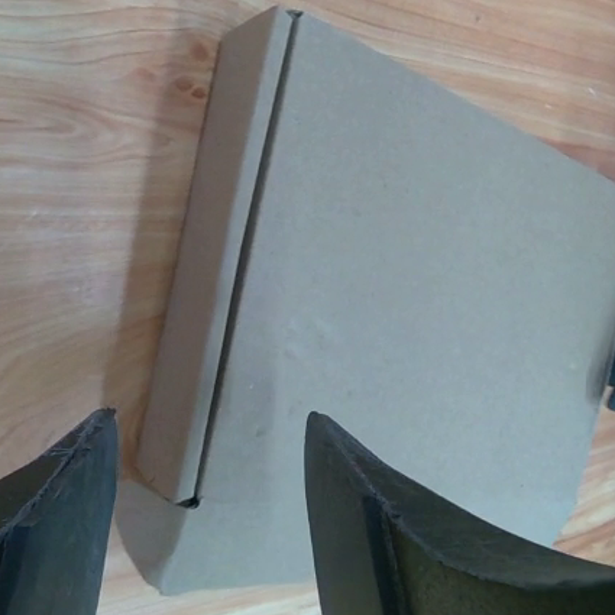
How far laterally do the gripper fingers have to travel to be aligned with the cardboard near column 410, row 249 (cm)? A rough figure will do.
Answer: 6 to the right
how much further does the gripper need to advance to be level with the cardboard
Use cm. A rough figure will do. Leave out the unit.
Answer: 7
